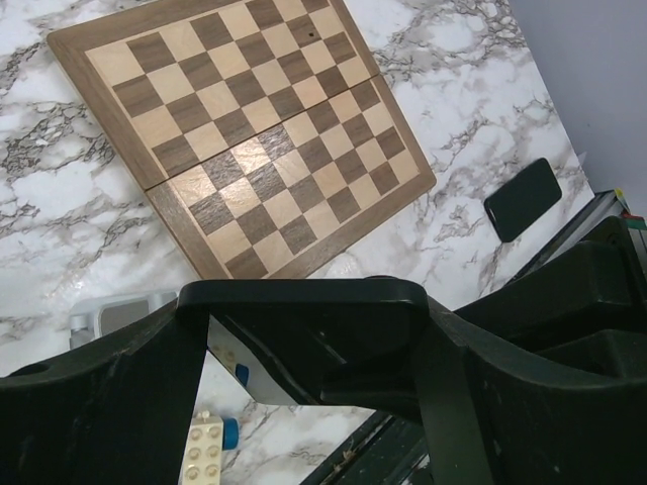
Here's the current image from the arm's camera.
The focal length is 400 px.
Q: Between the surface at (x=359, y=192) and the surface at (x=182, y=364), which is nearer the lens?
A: surface at (x=182, y=364)
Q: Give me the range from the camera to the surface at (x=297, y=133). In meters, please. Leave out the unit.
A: 0.400
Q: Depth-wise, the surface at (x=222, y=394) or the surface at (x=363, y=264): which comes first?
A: surface at (x=222, y=394)
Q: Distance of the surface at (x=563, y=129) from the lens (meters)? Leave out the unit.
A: 0.629
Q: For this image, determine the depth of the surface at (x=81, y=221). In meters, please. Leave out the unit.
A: 0.336
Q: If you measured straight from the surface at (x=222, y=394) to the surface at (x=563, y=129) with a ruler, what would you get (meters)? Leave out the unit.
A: 0.634
